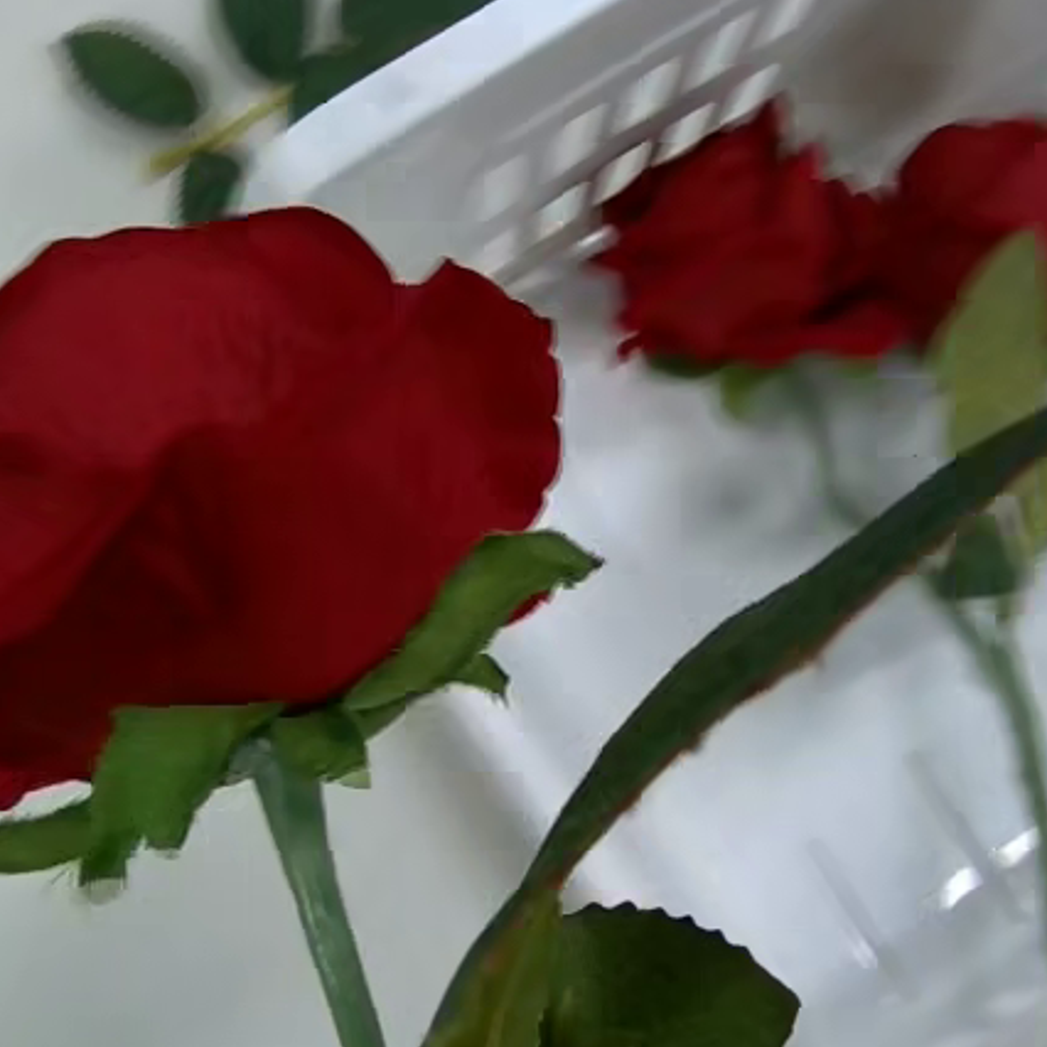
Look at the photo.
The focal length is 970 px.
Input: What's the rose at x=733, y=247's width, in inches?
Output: about 3.0 inches
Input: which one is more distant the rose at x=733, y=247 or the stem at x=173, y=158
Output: the stem
